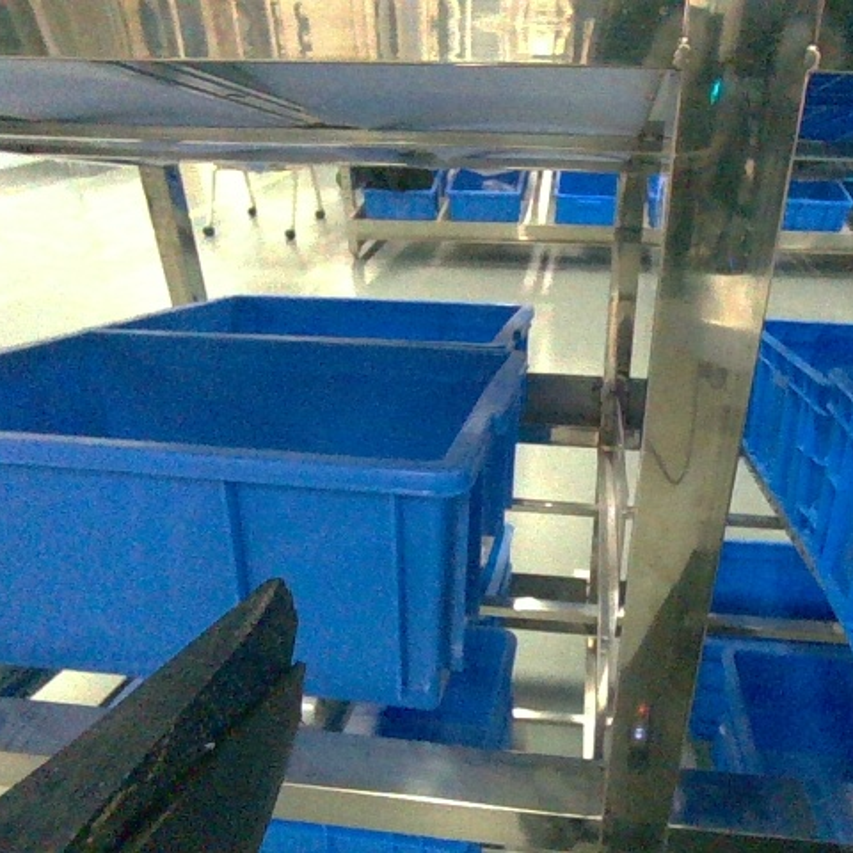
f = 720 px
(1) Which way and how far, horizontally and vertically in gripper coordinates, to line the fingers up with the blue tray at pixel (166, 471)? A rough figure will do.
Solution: left 22 cm, down 15 cm
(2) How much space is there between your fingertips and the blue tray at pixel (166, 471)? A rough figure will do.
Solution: 38 cm
